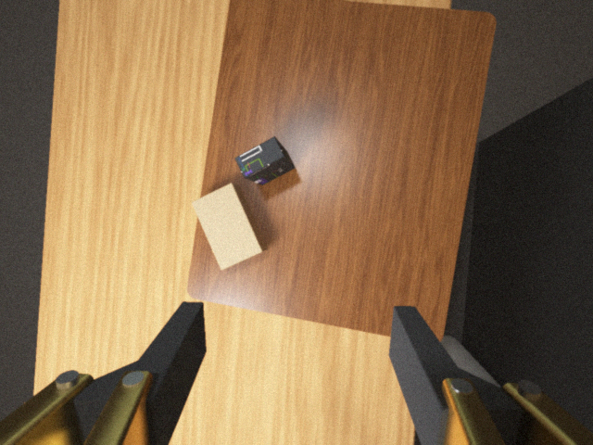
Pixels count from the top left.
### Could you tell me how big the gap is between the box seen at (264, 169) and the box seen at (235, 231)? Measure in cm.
2.6

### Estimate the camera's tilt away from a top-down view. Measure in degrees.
7

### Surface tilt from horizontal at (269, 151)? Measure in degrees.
0

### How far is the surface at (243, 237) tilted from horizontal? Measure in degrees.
0

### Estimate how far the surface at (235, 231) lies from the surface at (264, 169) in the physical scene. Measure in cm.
8.9

